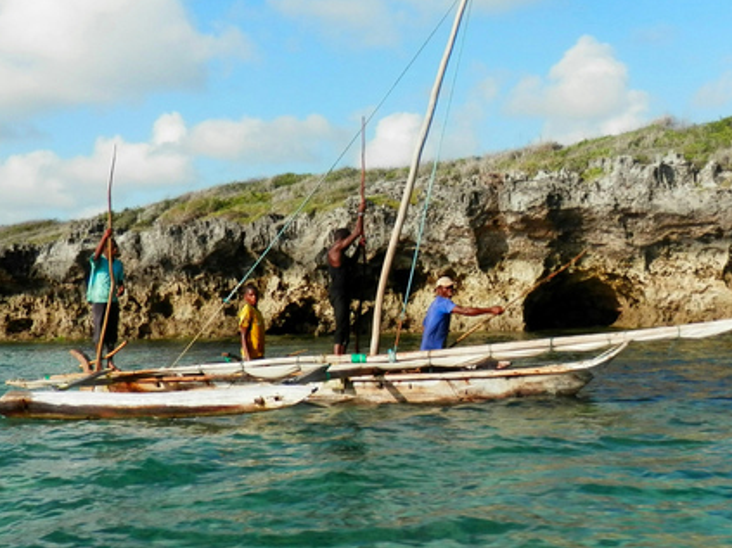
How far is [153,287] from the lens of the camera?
31794 mm

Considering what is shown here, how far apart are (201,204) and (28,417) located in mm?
24173

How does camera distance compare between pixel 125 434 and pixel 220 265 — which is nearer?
pixel 125 434

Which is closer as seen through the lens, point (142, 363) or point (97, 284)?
point (97, 284)

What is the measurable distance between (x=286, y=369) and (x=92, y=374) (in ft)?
9.84

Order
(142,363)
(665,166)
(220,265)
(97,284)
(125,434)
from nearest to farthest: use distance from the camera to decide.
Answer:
1. (125,434)
2. (97,284)
3. (142,363)
4. (665,166)
5. (220,265)

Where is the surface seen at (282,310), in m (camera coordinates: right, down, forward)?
(-2.86, 1.25, 30.10)

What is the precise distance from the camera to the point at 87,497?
8.64 m

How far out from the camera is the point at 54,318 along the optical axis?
1320 inches

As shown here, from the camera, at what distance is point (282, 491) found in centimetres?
848

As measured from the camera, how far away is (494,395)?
1303 centimetres

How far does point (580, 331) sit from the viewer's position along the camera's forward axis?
26.9m

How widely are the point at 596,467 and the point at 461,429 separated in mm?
2633

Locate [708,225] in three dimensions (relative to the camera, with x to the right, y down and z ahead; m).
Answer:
(10.24, -1.45, 25.51)

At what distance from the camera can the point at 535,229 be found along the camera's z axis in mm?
26884

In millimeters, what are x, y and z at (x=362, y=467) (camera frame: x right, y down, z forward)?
(-32, 2072, 9317)

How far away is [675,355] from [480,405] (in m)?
8.25

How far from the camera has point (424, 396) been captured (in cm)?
1316

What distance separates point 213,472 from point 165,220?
1069 inches

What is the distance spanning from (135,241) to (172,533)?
25.4 m

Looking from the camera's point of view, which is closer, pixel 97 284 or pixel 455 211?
pixel 97 284

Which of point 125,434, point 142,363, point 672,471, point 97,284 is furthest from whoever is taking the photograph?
point 142,363

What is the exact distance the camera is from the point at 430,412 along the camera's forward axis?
12.7m
